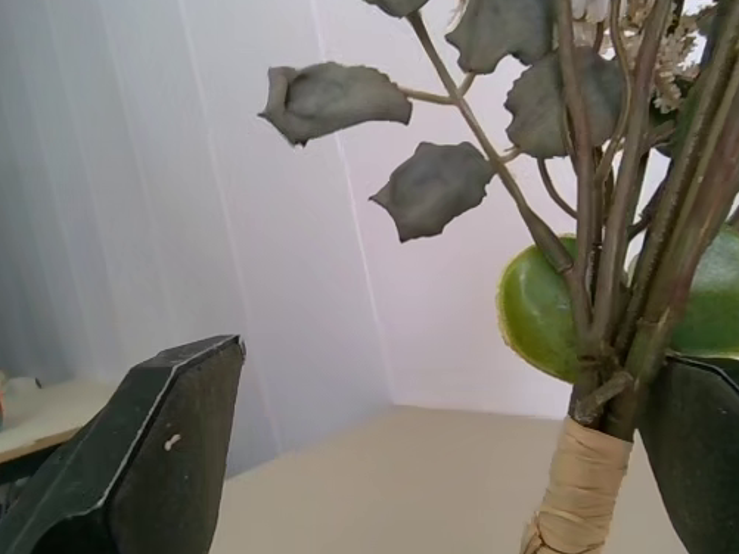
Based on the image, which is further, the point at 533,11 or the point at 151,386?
the point at 533,11

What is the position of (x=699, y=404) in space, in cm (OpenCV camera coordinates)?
(4.6, 1.8, 7.9)

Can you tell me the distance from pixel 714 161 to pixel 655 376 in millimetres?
34

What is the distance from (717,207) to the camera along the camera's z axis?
9.0 centimetres

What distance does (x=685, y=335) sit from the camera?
0.099 metres

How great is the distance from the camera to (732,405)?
7.3cm

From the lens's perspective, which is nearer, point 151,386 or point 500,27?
point 151,386

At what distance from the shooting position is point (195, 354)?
0.278 feet

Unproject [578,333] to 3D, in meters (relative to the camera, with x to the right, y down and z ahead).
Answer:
(0.036, 0.010, 0.098)

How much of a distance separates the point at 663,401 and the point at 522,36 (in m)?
0.065

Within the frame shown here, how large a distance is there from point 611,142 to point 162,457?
8.3 cm

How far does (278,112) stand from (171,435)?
2.27 inches

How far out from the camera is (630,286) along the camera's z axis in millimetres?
97

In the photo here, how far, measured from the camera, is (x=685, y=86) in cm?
9.3

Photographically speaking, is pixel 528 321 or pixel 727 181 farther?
pixel 528 321

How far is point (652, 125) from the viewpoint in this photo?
9.7cm

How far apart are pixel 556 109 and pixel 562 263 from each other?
0.086 ft

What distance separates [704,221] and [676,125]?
1.6 centimetres

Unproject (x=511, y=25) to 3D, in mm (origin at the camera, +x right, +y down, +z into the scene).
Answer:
(24, -43, 100)

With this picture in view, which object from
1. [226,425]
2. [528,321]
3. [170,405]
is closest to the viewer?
[170,405]

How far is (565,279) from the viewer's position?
3.92 inches

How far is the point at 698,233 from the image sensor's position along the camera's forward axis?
91mm

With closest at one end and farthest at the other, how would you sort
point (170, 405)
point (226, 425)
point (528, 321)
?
point (170, 405) → point (226, 425) → point (528, 321)
